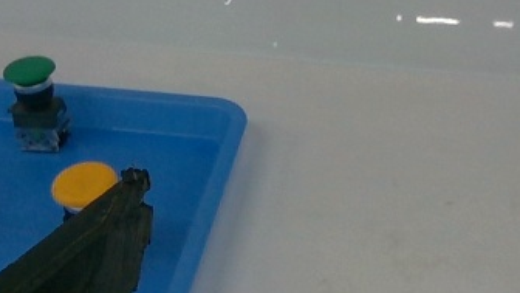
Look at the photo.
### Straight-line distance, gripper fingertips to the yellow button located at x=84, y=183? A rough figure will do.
roughly 34 cm

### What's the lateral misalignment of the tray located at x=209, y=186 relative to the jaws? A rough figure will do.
left 12 cm

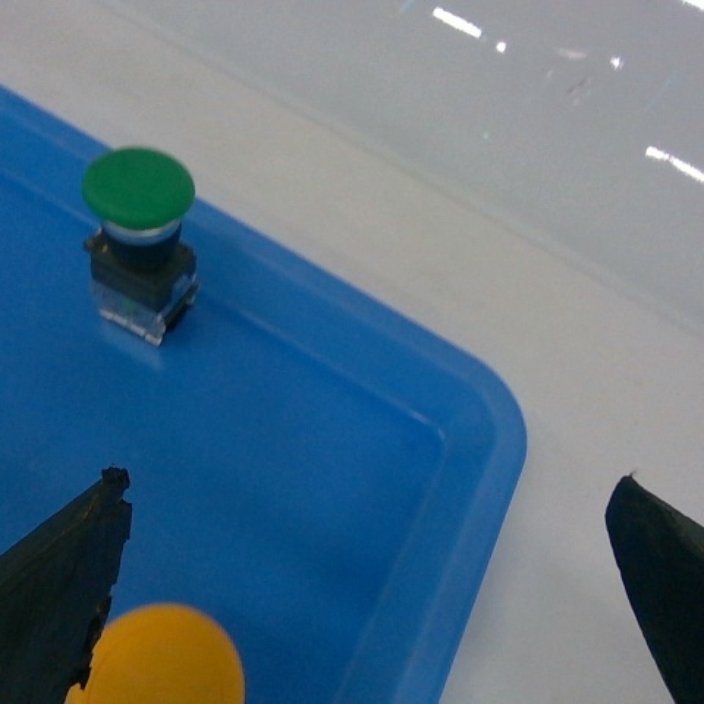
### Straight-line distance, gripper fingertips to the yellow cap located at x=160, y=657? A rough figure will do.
roughly 7 cm

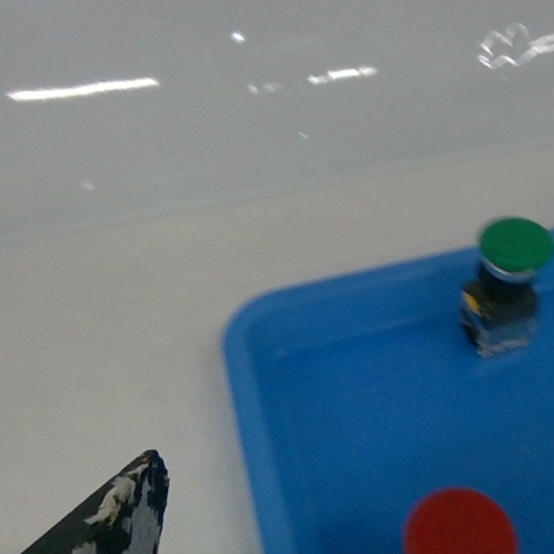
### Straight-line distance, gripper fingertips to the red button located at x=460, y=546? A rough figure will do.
roughly 11 cm

